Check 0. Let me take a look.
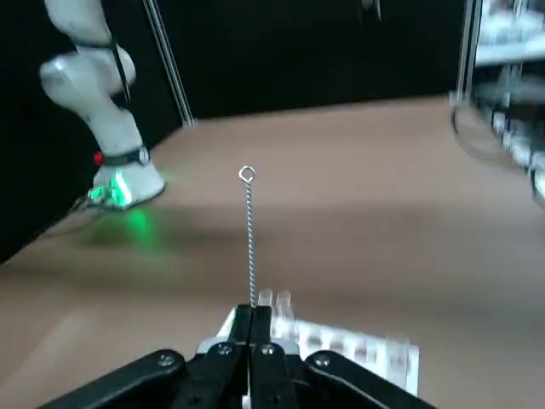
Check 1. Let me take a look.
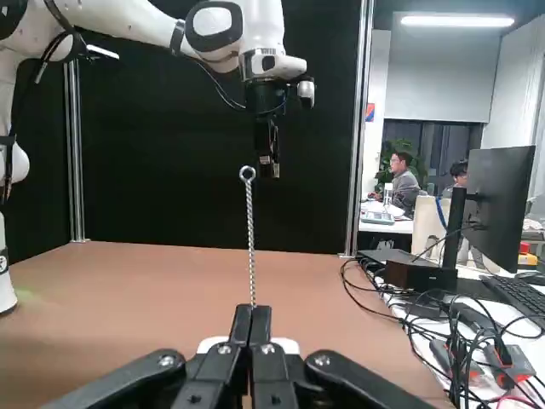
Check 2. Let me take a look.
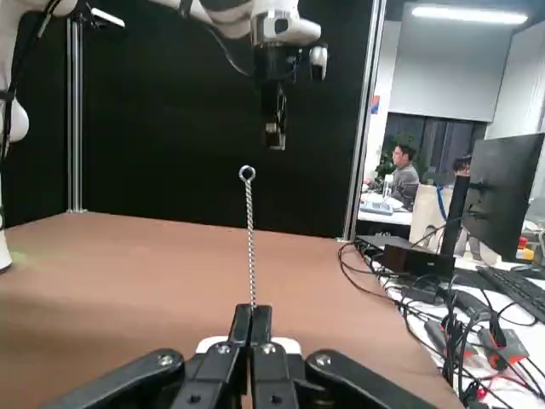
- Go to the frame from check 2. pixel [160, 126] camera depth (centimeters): 131
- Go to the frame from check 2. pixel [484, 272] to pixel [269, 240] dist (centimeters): 74
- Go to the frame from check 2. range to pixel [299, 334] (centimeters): 63
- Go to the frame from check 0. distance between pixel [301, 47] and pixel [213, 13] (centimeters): 36
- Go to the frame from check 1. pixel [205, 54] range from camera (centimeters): 63
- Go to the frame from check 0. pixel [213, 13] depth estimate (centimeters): 126
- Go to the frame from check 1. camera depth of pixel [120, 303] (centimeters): 84
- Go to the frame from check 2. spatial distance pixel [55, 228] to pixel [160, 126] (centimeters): 53
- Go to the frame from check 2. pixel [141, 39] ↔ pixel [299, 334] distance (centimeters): 122
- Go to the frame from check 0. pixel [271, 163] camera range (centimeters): 101
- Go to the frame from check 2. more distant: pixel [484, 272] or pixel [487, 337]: pixel [484, 272]
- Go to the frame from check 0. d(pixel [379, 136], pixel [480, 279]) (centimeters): 62
